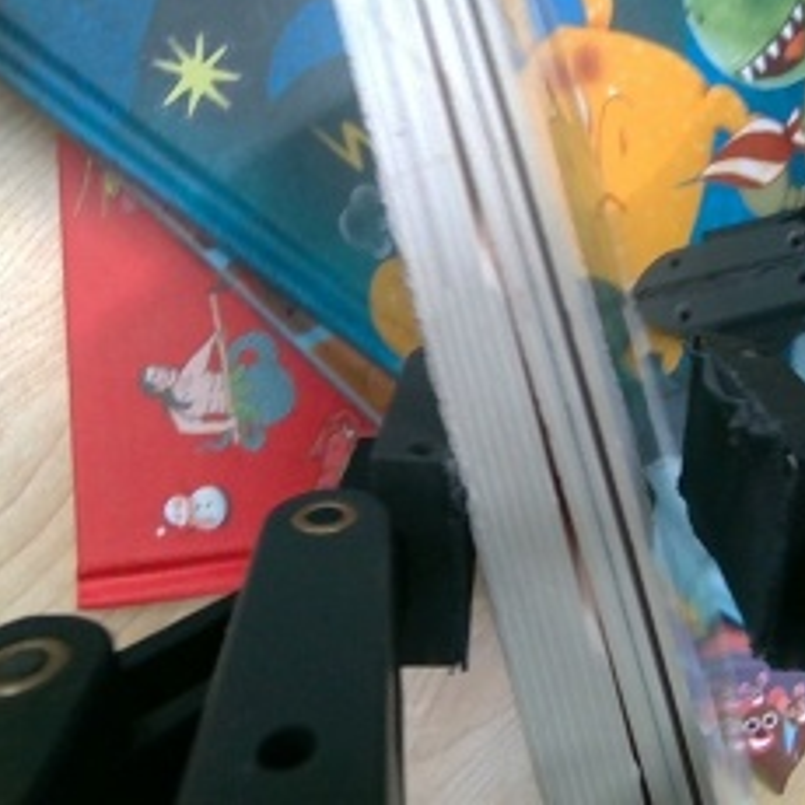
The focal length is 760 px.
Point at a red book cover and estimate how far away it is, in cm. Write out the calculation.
Location: (218, 428)
Edges: (72, 374), (309, 364)
Size in the image = √((309 − 72)² + (374 − 364)²) = 237 px
Physical size ≈ 5.1 cm
Distance from the camera = focal length × physical size ÷ size in the image = 760 × 5.1 ÷ 237 = 16.4 cm
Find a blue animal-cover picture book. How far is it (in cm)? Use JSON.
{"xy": [180, 61], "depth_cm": 16.0}
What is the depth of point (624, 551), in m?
0.074
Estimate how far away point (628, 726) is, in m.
0.073
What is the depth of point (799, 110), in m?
0.218
